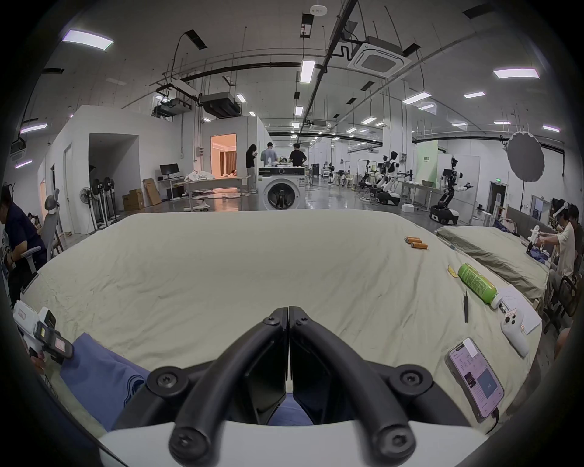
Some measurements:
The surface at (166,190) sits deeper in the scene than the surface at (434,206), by 1.9 m.
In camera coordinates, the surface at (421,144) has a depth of 4.0 m.
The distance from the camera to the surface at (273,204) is 2.2 m.
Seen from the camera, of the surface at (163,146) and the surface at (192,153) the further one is the surface at (192,153).
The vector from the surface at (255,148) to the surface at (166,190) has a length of 3.5 m.
